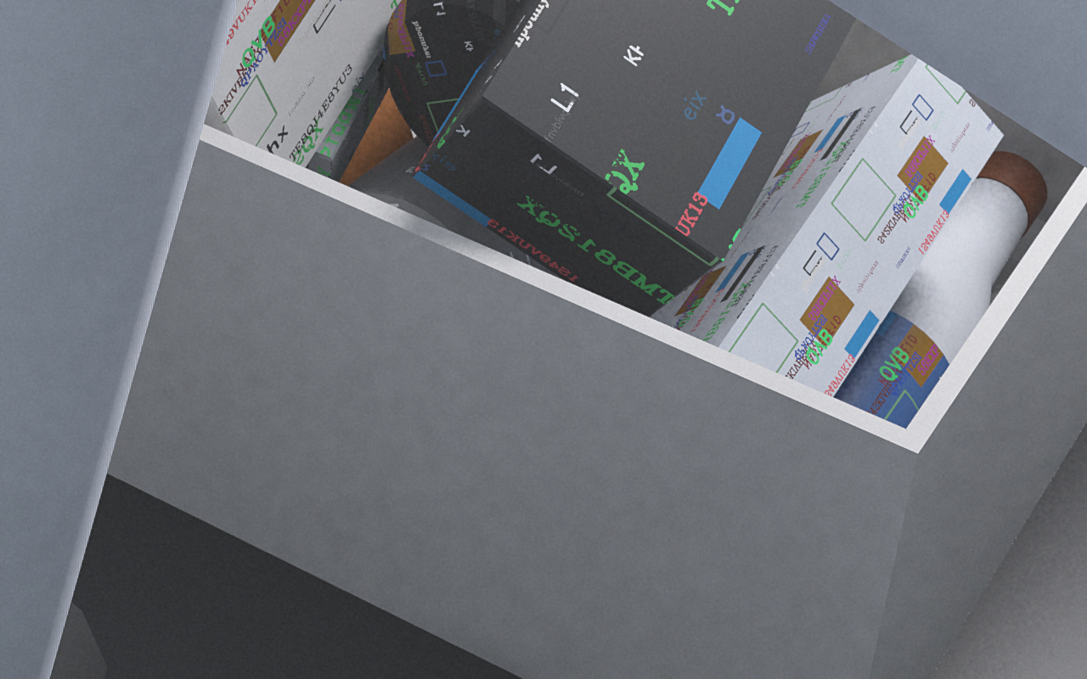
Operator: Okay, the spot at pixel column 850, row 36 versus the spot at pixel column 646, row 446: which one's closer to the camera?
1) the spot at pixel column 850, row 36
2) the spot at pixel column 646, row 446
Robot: 2
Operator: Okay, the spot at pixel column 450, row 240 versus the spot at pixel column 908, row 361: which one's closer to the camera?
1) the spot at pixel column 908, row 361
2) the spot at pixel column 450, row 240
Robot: 2
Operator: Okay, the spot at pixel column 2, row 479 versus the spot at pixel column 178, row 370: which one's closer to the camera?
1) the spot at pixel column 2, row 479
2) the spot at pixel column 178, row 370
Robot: 1
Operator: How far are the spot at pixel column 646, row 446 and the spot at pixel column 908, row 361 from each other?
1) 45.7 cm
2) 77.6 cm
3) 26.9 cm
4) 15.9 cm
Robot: 4
